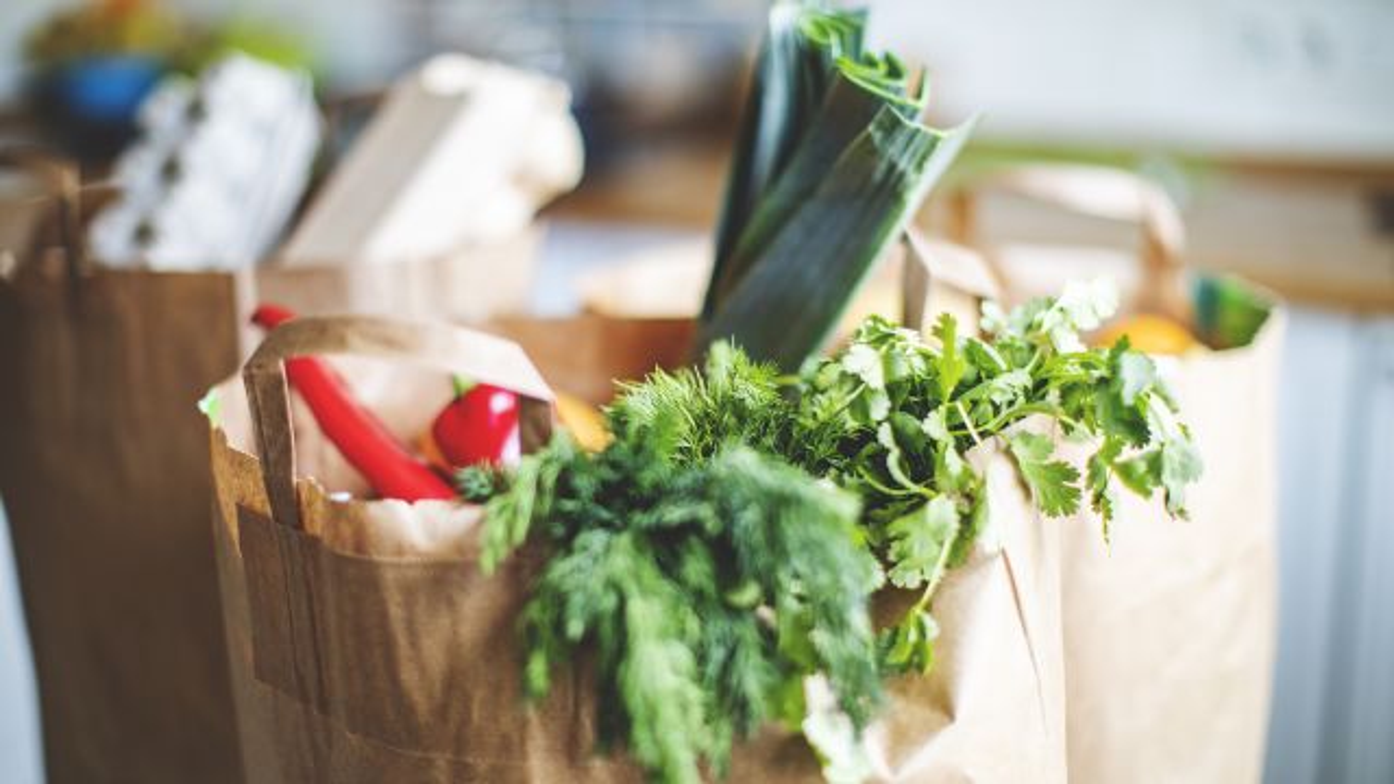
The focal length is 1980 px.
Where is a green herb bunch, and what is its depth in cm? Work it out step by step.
Location: (972, 410)
Endpoints: (806, 467), (1159, 380)
Size in pixels = √((1159 - 806)² + (467 - 380)²) = 364 px
Physical size ≈ 12.1 cm
Depth = focal length · physical size / size in pixels = 1980 · 12.1 / 364 = 65.8 cm
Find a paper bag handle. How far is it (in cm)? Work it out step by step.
Location: (375, 345)
Endpoints: (249, 403), (523, 353)
Size in pixels = √((523 - 249)² + (403 - 353)²) = 279 px
Physical size ≈ 9.3 cm
Depth = focal length · physical size / size in pixels = 1980 · 9.3 / 279 = 66.0 cm
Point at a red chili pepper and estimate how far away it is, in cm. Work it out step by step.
Location: (356, 427)
Endpoints: (253, 314), (423, 499)
Size in pixels = √((423 - 253)² + (499 - 314)²) = 251 px
Physical size ≈ 10.0 cm
Depth = focal length · physical size / size in pixels = 1980 · 10.0 / 251 = 78.9 cm
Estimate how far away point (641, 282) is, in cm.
103.4
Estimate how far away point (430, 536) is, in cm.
63.4
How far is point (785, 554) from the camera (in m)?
0.603
